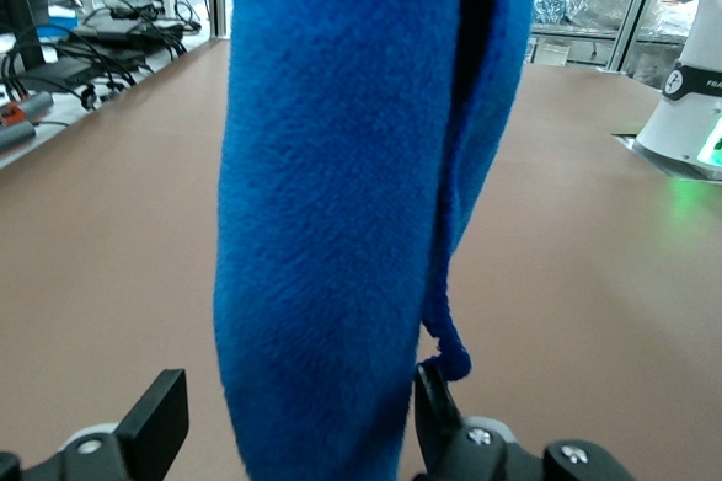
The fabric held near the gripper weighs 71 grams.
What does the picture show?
A piece of fuzzy blue fabric hangs in front of a black two-fingered gripper above a brown tabletop, with cables and a white robot base in the background.
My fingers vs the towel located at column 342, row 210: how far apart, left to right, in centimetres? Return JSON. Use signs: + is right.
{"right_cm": 1.3}
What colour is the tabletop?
Light brown.
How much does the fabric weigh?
The fabric weighs 71 grams.
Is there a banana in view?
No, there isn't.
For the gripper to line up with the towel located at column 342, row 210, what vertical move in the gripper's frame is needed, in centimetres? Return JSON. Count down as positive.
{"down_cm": -6.7}
